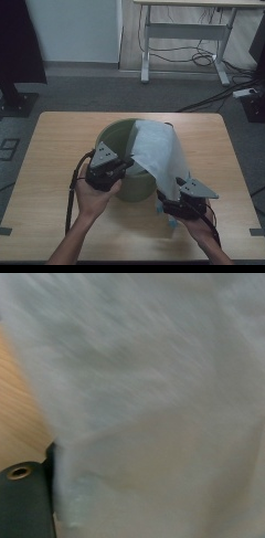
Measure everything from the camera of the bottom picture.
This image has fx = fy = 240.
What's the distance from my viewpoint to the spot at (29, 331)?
The depth is 0.081 metres.
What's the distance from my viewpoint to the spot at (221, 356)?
The depth is 0.095 metres.
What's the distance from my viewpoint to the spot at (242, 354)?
The depth is 0.099 metres.
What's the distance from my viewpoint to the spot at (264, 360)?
The depth is 0.104 metres.
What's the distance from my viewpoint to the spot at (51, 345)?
The depth is 0.082 metres.
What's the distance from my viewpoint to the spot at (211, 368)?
The depth is 0.095 metres.
